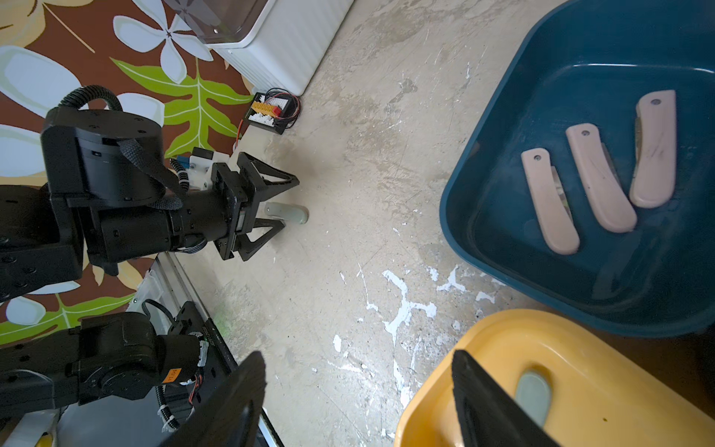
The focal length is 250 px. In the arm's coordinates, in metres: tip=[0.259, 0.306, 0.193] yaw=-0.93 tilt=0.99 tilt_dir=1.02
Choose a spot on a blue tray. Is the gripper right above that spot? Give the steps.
Blue tray: at (604, 51)
Spot straight below the gripper: (449, 355)
Offset right in the image ≈ 0.180 m
Offset up in the image ≈ 0.244 m
Image right, in the arm's axes = (cos(yaw), sin(yaw)) = (cos(-0.93), sin(-0.93)) = (0.598, -0.802)
Image up, in the arm's axes = (-sin(yaw), cos(yaw)) = (0.802, 0.598)
Move = offset right × image right + offset up × image up = 0.180 × (0.598, -0.802) + 0.244 × (0.802, 0.598) = (0.303, 0.002) m
Target = tip + move = (0.259, 0.306) + (0.303, 0.002) = (0.562, 0.308) m
Length of the move = √(0.303² + 0.002²) = 0.303 m
Lined up (within 0.02 m)? 0.303 ≥ 0.02, so no
